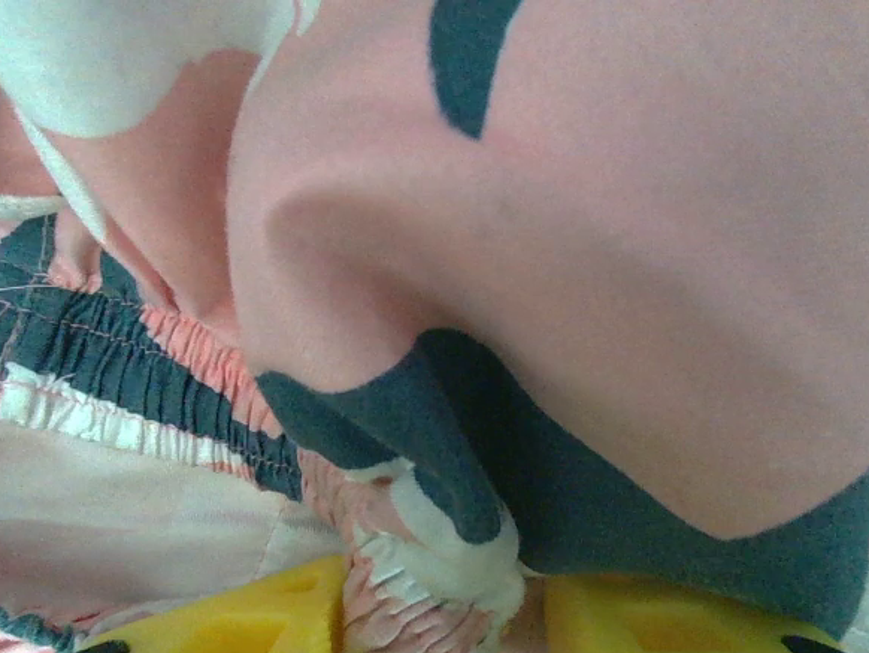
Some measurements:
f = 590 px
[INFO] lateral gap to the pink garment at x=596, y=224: 1.2 cm to the right
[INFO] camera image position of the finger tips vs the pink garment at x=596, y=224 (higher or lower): lower
